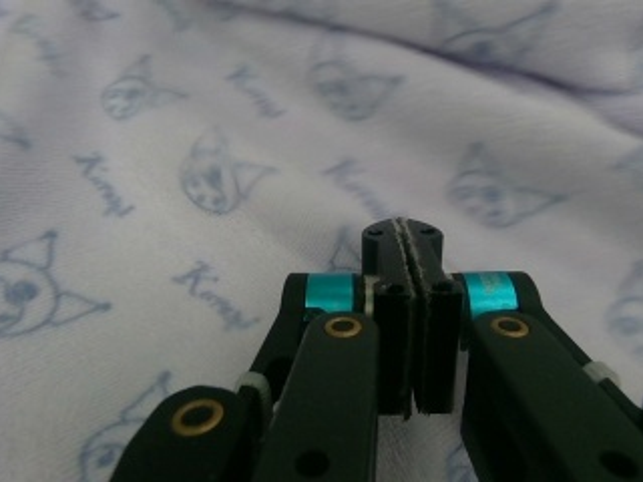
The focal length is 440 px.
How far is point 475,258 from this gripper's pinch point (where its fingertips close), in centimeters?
2.6

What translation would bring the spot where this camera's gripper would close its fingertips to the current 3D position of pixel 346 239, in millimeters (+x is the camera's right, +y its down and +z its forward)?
(-10, -7, 12)

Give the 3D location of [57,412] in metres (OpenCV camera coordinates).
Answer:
(-0.063, 0.041, 0.109)

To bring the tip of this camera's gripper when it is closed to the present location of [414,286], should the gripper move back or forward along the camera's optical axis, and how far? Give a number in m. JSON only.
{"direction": "back", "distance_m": 0.031}

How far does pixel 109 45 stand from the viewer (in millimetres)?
175

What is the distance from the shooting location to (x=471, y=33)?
15.2 cm

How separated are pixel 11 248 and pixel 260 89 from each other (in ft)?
0.300

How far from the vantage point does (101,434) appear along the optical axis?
0.105m

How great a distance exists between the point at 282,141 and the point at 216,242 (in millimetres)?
40

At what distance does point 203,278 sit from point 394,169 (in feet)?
0.212

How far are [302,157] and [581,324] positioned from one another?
0.092 meters

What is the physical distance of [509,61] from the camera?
0.150 m

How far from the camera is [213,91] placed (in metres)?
0.157

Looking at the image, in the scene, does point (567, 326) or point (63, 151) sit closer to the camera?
point (567, 326)

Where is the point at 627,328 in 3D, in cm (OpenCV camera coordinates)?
(7.7, 2.2, 10.4)

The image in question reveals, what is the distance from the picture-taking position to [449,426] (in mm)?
83

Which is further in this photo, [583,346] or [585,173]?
[585,173]

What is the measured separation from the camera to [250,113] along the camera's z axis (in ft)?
0.495

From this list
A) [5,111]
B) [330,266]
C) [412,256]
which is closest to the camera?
[412,256]

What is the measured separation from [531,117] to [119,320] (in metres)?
0.138

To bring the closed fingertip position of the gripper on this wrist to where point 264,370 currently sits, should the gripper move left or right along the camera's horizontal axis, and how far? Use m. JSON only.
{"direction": "left", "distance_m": 0.026}

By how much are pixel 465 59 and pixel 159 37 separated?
0.118 metres

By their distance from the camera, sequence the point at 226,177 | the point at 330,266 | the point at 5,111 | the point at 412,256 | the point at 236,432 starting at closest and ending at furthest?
the point at 236,432 → the point at 412,256 → the point at 330,266 → the point at 226,177 → the point at 5,111

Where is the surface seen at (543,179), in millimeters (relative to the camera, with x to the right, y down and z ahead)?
(67, -18, 127)

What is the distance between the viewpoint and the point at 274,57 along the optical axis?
16.4 centimetres

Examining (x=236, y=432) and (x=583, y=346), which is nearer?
(x=236, y=432)

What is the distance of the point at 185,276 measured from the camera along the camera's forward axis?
0.404 feet
